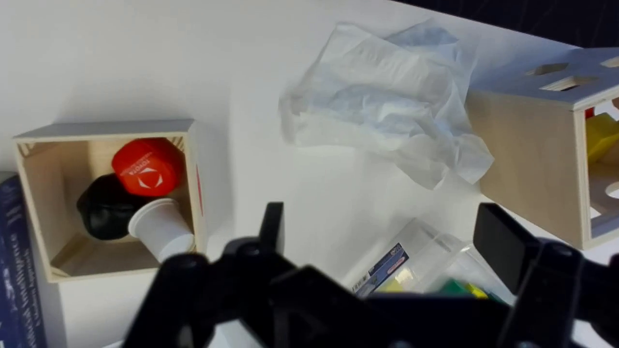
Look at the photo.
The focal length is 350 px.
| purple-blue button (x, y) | No purple-blue button visible |
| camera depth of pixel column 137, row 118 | 0.348m |
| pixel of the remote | No remote in view |
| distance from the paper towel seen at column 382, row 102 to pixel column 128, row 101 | 0.253m |
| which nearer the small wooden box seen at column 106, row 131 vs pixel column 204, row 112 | The small wooden box seen at column 106, row 131 |
